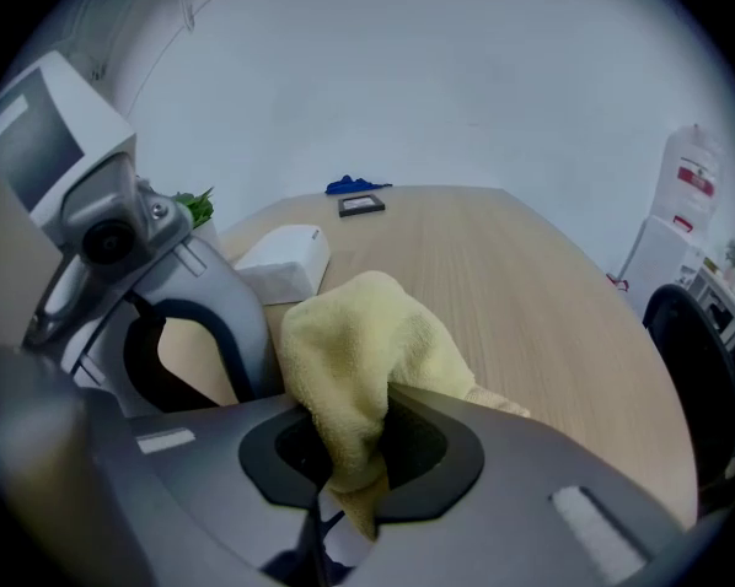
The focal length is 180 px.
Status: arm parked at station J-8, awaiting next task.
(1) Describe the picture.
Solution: A gripper holds a yellow cloth over a wooden table, with a white box, a dark frame, a blue item and a green plant beyond it, and a water dispenser off to the right.
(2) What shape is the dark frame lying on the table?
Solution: The dark frame is rectangular.
(3) Who's closer to the camera, pixel (369, 199) or pixel (503, 220)?
Solution: pixel (503, 220)
(4) I'm checking: pixel (481, 398) further than 30 centimetres from the camera? Write 1 for yes and 0 for no.
Solution: 0
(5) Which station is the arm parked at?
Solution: The arm is parked at station J-8.
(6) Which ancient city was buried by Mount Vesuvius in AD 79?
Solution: Pompeii was buried by the eruption of Mount Vesuvius in AD 79.
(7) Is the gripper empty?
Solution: No, it's holding a cloth.
(8) How far is the yellow cloth near (368, 342) from me, looking through this camera? I need it in cm. Just the number.
Solution: 7.5
(9) Tell me the distance between pixel (369, 199) and the yellow cloth near (368, 342). I need it in cm. Just the number.
Solution: 49.4
